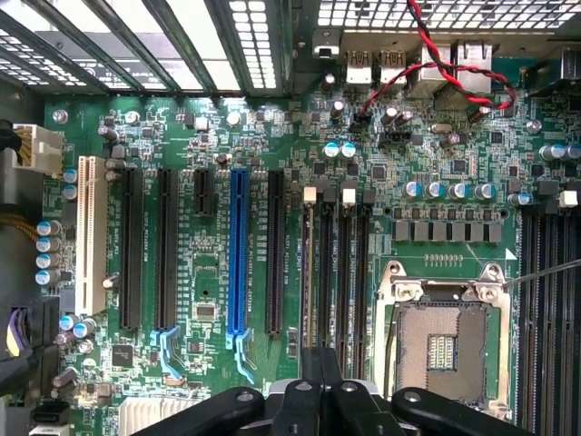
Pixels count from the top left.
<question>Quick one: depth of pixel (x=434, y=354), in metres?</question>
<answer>Roughly 0.202 metres.</answer>
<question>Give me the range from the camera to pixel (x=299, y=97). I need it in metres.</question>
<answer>Maybe 0.205 metres.</answer>
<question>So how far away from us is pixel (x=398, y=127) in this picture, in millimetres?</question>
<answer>202 millimetres.</answer>
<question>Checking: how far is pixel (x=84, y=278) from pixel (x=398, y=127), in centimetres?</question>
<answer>19.2 centimetres</answer>
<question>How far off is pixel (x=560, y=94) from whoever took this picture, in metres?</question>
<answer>About 0.202 metres.</answer>
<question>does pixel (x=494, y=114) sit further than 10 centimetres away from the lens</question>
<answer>yes</answer>
